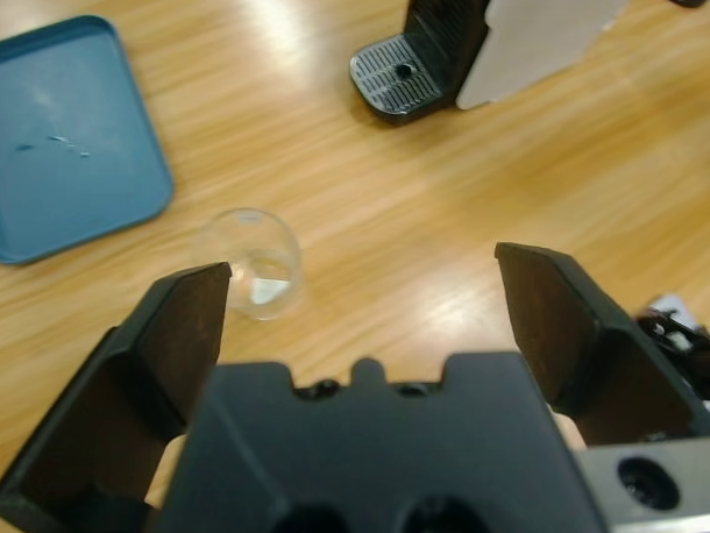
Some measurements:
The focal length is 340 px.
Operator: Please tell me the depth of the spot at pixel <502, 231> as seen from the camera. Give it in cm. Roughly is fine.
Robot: Depth: 35 cm.
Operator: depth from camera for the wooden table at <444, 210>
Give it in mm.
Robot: It's about 353 mm away.
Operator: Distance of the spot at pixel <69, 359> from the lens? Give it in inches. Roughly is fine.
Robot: It's 11 in away.
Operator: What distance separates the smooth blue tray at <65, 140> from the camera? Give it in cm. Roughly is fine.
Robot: Somewhere near 33 cm.
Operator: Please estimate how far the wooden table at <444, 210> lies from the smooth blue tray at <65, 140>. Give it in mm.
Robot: About 367 mm, straight-line.
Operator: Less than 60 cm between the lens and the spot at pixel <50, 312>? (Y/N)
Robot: Y
